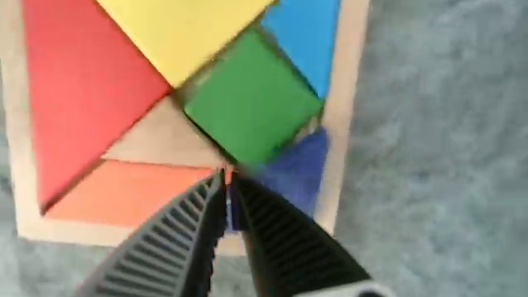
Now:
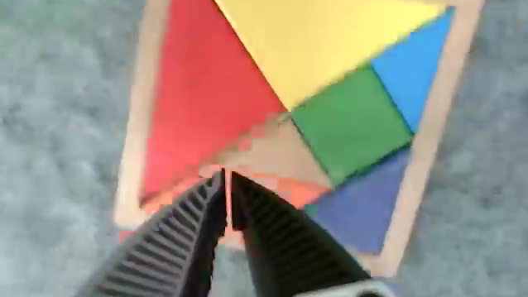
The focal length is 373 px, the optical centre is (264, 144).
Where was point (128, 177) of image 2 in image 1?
[22, 184]
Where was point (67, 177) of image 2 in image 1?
out of view
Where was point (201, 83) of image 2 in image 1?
[76, 71]
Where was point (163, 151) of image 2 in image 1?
[52, 152]
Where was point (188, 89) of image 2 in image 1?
[63, 79]
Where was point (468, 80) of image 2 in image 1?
[377, 33]
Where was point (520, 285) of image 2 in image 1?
[471, 259]
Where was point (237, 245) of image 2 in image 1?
hidden
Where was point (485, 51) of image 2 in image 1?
out of view
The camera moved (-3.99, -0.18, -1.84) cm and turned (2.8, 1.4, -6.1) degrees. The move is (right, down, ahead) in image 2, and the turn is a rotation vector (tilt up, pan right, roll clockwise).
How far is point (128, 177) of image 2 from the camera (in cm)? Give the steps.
Same point in image 1: (22, 184)
Lens distortion: small
Corrected for the turn = (22, 184) rotated by (-2.8, -1.4, 6.1) degrees = (4, 176)
Disparity in x = 4 - 128 = -124 px
Pixels from centre = 4 - 264 = -260 px
Depth = (focal length * move right - pixels from centre * move ahead) / disparity = (373 * (-3.99) - (-260) * (-1.84)) / (-124) = (-1488.27 - 478.4) / (-124) = -1966.67 / (-124) = 15.9 cm
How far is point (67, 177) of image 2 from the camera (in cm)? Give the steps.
Same point in image 1: out of view, so can't triangulate
Estimated depth: about 16.2 cm
